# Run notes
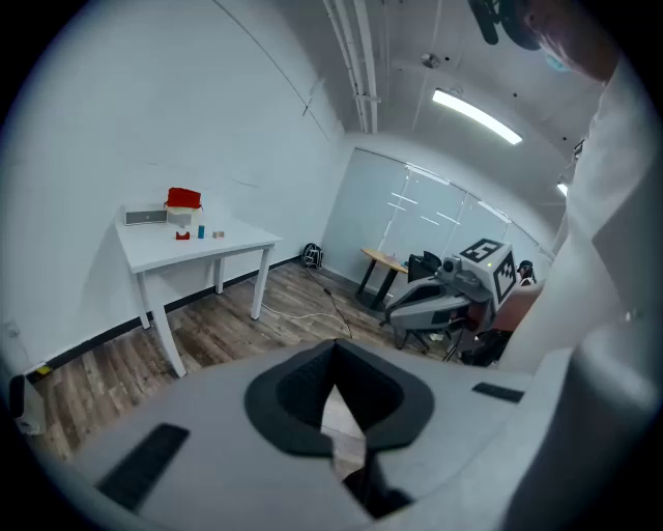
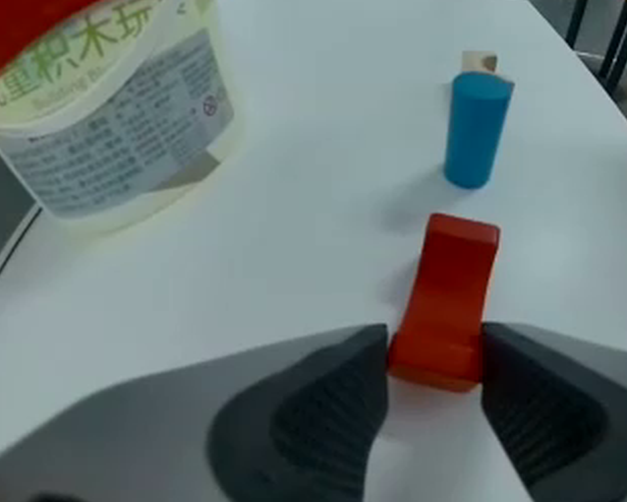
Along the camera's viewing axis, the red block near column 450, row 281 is 12 cm out.
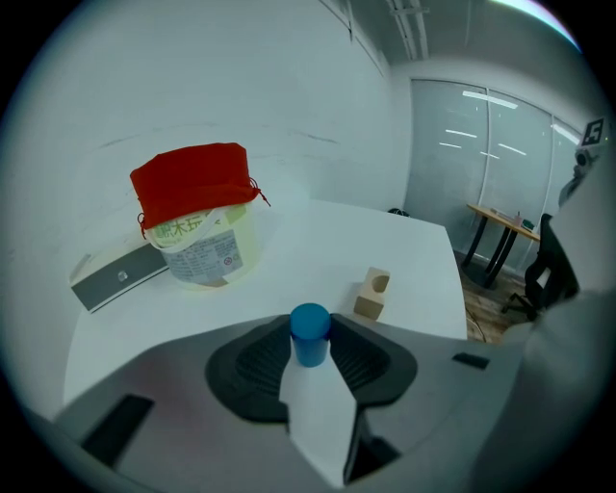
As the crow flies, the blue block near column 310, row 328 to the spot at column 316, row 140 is 77 cm.
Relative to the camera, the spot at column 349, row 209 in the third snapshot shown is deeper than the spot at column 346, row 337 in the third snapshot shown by 45 cm.
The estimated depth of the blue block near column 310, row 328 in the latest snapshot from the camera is 9 cm.
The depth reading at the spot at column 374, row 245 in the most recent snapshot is 29 cm.
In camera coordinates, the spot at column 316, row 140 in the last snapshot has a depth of 61 cm.
